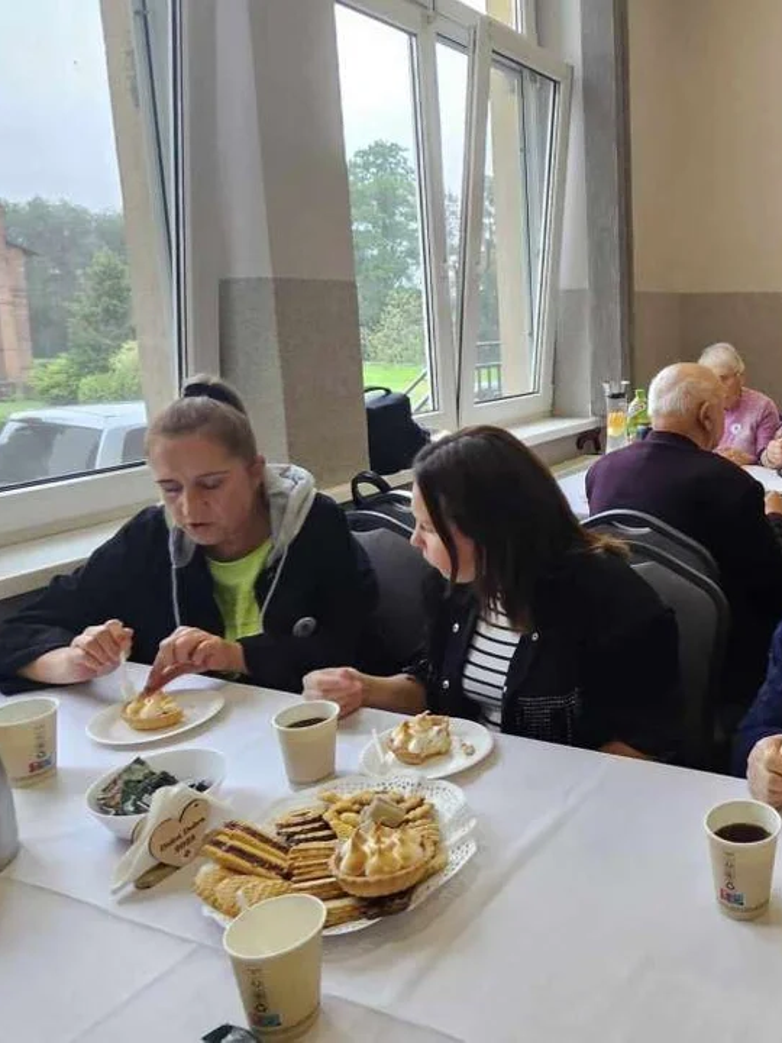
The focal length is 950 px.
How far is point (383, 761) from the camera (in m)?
1.310
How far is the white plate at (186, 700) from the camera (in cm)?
149.8
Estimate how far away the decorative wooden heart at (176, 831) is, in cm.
110.6
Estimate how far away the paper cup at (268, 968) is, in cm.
82.6
